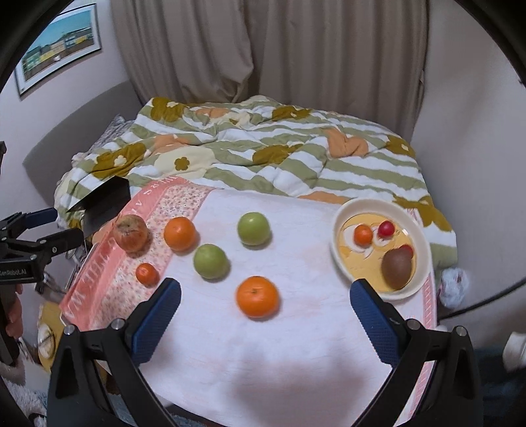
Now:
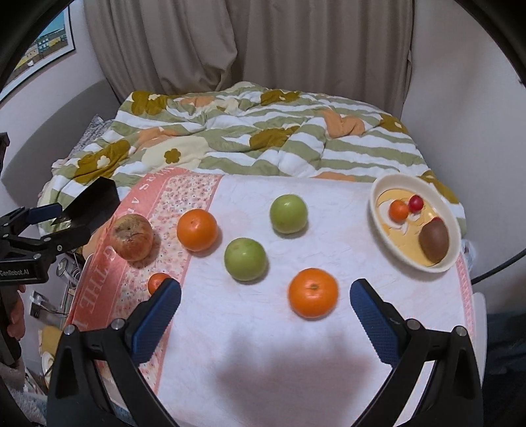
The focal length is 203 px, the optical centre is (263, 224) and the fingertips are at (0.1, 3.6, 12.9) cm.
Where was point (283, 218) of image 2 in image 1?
[246, 232]
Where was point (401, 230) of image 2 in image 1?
[364, 254]
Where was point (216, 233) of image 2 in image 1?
[193, 238]
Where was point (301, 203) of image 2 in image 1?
[263, 221]
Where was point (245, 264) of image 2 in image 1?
[206, 265]
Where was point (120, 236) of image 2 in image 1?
[120, 231]
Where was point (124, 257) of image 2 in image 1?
[122, 248]
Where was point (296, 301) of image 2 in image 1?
[240, 301]
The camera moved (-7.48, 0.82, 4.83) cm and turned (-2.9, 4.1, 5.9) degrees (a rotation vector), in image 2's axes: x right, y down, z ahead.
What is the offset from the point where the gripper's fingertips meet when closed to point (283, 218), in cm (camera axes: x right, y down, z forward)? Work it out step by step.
Match in image 1: (246, 232)
Lens distortion: small
Without the rotation = (246, 232) rotated by (2.9, -4.1, -5.9) degrees = (232, 224)
Disparity in x = 232 − 283 = -51 px
Pixels from centre = 232 − 263 = -31 px
Depth = (focal length × move right − pixels from centre × move ahead) ÷ disparity = (203 × (-7.48) − (-31) × 4.83) ÷ (-51) = (-1518.44 − (-149.73)) ÷ (-51) = -1368.71 ÷ (-51) = 26.8 cm
Right of the camera = (x − centre x) × depth ÷ focal length = (283 − 263) × 26.8 ÷ 203 = 2.6 cm
Down from the camera = (y − centre y) × depth ÷ focal length = (218 − 224) × 26.8 ÷ 203 = -0.8 cm
Offset = (right, down, depth) − fingertips = (2.6, -0.8, 26.8) − (0.1, 3.6, 12.9) = (2.5, -4.4, 13.9) cm
Between the fingers? no
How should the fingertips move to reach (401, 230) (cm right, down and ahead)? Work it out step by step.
Match in image 1: (364, 254)
Lens distortion: too large to triangulate
Depth ≈ 27.4 cm
Right of the camera ≈ 22.6 cm
Down from the camera ≈ 1.1 cm
Offset = (right, down, depth) − fingertips = (22.6, 1.1, 27.4) − (0.1, 3.6, 12.9) = (22.5, -2.5, 14.5) cm
Between the fingers? no
